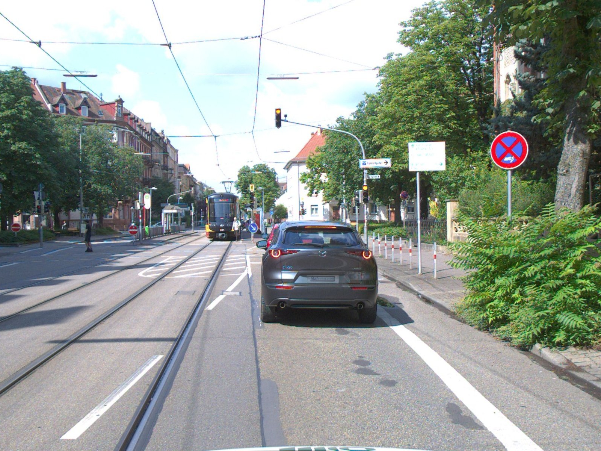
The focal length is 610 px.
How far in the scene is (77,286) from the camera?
14830 millimetres

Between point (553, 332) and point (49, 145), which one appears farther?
point (49, 145)

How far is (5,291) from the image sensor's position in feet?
46.1

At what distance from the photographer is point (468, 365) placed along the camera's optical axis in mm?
6718

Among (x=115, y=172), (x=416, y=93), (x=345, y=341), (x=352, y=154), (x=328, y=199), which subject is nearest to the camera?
(x=345, y=341)

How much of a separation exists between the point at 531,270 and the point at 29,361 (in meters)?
6.49

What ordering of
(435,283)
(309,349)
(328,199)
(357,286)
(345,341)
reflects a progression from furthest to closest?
(328,199) > (435,283) > (357,286) > (345,341) > (309,349)

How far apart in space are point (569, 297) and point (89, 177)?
63122 mm

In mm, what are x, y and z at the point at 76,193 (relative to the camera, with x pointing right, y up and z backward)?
(-24158, 3248, -65174)

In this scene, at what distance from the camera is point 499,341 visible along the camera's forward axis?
26.8 ft

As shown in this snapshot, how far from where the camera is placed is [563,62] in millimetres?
8574

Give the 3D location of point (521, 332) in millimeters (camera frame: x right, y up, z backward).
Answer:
(2948, -1364, -8118)

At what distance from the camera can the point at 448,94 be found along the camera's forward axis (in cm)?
3621

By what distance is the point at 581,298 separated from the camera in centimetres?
766

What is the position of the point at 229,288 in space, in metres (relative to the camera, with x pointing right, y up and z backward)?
(-1.62, -1.38, -13.86)

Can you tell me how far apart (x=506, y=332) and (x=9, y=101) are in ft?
154

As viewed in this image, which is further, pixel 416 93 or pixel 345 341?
pixel 416 93

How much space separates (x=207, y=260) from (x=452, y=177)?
33.2 ft

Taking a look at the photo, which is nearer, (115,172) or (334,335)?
(334,335)

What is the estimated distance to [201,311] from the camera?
10199mm

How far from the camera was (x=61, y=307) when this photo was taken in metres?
10.9

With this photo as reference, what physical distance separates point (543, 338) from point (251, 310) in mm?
4902

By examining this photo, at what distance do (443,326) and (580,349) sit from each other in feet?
7.83
